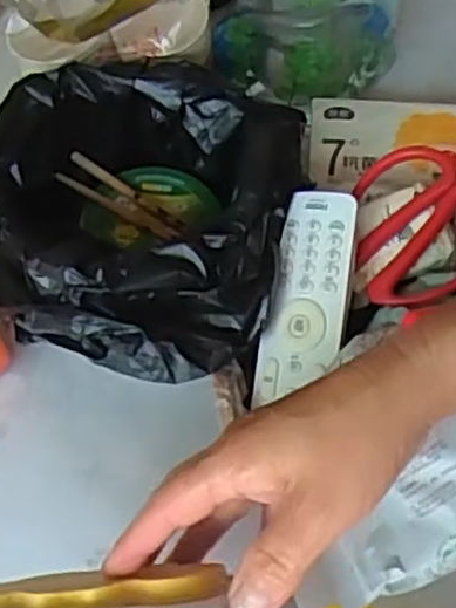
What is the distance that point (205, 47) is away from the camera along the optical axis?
1.974 ft

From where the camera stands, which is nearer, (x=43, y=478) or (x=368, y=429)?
(x=368, y=429)

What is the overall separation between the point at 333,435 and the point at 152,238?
0.947ft

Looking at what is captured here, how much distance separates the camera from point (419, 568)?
41.8 centimetres

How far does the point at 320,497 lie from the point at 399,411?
0.045 metres

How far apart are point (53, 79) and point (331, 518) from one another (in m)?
0.365

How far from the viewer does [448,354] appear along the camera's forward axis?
330 millimetres

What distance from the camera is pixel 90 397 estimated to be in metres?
0.582

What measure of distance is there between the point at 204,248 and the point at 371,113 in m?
0.225

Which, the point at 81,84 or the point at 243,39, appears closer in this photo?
the point at 81,84

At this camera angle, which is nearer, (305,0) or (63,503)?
(63,503)

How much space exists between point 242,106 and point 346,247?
0.394 feet

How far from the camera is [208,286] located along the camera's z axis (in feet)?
1.576

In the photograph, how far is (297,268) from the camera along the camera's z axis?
20.23 inches

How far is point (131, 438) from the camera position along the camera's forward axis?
0.568 meters

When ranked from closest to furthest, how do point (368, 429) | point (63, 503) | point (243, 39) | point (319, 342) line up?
point (368, 429)
point (319, 342)
point (63, 503)
point (243, 39)

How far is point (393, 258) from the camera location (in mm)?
519

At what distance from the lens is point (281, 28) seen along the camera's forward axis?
613 mm

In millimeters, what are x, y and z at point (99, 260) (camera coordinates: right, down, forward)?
(-72, -25, 469)

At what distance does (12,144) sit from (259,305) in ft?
0.641

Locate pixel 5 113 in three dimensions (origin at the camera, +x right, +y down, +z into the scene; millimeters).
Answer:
(-144, -124, 539)

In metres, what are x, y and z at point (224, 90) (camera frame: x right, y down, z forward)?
(-0.002, -0.143, 0.547)

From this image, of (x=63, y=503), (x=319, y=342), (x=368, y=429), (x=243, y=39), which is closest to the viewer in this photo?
(x=368, y=429)
